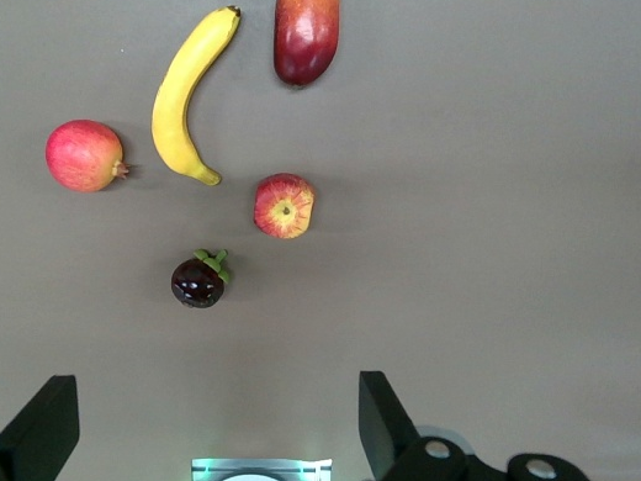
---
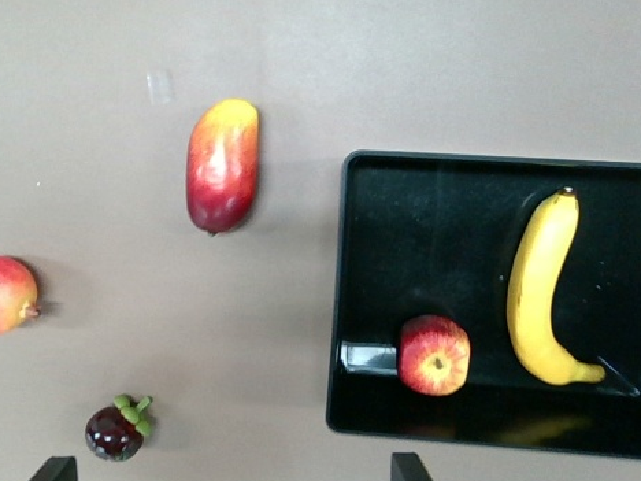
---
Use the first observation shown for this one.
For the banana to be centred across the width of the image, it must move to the right.
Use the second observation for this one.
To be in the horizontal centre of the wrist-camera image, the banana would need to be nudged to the left.
